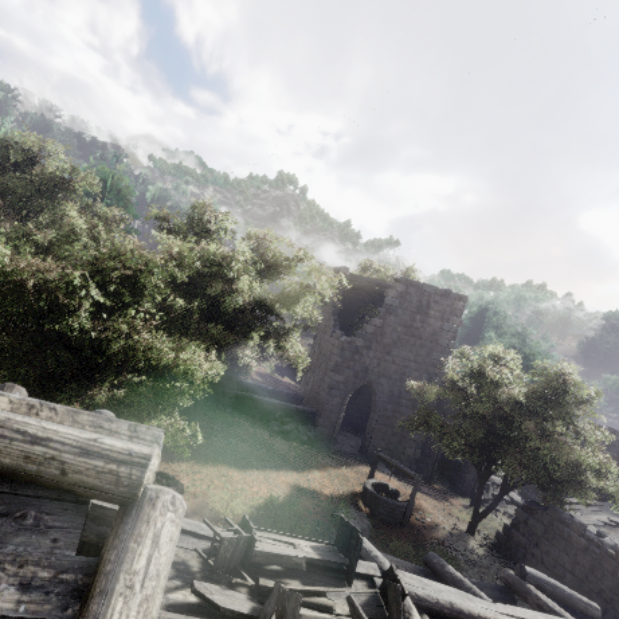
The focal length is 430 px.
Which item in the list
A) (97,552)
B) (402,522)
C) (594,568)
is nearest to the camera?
(97,552)

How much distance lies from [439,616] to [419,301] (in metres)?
16.6

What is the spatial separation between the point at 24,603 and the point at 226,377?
19.1 metres

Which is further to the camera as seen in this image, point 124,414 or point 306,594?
point 124,414

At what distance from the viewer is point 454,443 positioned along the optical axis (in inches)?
652

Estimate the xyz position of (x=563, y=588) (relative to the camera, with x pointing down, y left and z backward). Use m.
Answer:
(7.26, -6.50, -11.27)

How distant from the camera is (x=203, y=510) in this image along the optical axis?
12.3 m

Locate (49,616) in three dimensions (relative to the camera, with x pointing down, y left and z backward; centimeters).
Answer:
(186, 157, -237)

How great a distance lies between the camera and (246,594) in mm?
6683

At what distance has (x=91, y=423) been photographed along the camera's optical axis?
3479 millimetres

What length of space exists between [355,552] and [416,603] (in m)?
1.59

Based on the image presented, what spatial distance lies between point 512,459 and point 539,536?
342cm

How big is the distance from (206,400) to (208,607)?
15268 millimetres

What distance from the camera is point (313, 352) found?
1069 inches

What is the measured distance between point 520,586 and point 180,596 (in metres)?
9.07

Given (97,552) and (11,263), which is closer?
(11,263)

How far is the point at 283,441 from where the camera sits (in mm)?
19571

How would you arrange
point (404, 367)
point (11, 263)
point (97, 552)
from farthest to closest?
point (404, 367)
point (97, 552)
point (11, 263)

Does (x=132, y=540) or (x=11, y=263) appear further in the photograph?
(x=11, y=263)

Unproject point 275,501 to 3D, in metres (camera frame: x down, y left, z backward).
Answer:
(6.00, 1.07, -12.96)

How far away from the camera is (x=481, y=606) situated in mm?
8637

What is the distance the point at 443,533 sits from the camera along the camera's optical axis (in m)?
16.4

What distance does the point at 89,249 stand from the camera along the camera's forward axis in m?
10.3
